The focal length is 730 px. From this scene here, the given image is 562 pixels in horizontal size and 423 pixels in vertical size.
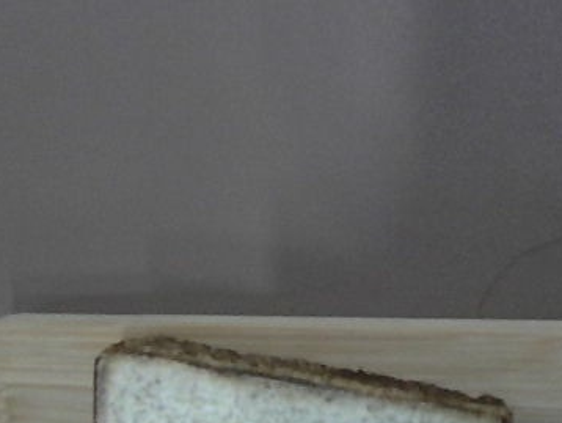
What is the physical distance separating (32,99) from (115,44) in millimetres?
36

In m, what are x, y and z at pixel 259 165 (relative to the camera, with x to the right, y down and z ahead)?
(-0.006, -0.013, 0.217)

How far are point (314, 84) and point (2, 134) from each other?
111 millimetres

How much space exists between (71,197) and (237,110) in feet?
0.21

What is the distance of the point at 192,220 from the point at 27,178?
0.06 metres

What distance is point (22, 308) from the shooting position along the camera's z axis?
0.25 meters

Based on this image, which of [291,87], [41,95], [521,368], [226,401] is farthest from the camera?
[41,95]

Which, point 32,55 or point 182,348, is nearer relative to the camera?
point 182,348

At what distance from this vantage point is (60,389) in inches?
8.87

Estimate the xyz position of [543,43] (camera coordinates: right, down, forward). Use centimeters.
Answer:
(6.8, -4.4, 18.4)

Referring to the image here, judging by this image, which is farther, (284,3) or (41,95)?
(41,95)

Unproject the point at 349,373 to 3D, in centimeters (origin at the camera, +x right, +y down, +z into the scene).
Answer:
(1.8, 4.2, 18.6)

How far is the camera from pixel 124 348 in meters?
0.21

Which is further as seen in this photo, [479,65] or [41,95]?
[41,95]

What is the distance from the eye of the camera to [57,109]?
0.807ft

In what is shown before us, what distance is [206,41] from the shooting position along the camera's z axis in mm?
224

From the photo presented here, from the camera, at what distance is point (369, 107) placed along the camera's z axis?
0.668ft

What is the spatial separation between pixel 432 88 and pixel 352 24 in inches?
1.17

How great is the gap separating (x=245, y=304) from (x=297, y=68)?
71 millimetres

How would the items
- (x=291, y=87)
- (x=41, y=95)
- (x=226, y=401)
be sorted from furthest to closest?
(x=41, y=95)
(x=291, y=87)
(x=226, y=401)

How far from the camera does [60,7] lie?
245 millimetres

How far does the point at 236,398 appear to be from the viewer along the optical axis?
0.19 m

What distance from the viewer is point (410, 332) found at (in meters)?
0.18
